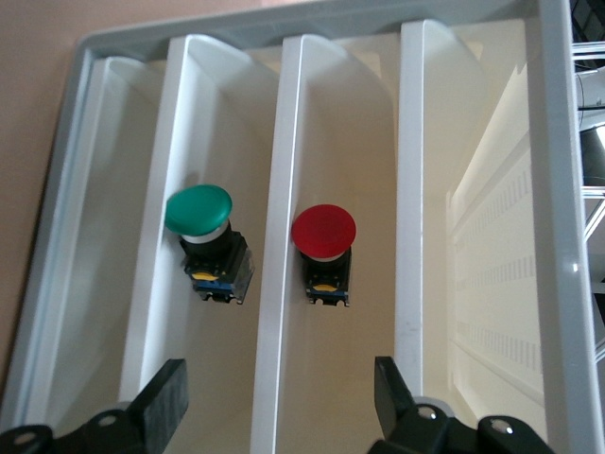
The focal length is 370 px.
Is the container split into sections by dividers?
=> Yes, upright dividers split it into several long sections.
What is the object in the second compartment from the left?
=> It is a push button with a green cap and a black body.
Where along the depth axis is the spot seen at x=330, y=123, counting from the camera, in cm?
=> 29.4 centimetres.
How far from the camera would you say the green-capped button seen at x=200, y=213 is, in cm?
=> 20.3 centimetres.
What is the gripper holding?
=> Nothing
